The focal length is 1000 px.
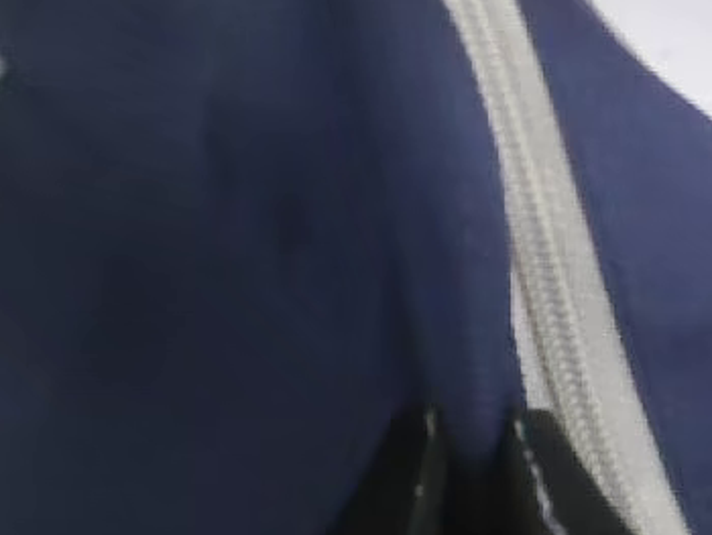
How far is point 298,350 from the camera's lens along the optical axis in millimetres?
138

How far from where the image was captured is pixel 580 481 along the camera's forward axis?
97 millimetres

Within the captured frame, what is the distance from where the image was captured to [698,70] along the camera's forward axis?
1.357 feet

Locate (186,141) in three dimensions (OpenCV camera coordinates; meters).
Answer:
(-0.023, -0.018, 0.141)

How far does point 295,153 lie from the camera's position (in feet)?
0.442

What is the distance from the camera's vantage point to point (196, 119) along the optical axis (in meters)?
0.140

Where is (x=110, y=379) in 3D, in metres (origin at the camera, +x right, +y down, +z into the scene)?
(-0.036, 0.016, 0.154)

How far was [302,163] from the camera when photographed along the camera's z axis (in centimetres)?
13.4

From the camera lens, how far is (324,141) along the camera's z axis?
132mm

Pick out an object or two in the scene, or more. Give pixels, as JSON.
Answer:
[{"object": "zipper", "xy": [497, 96]}]

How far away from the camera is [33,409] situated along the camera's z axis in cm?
16.0
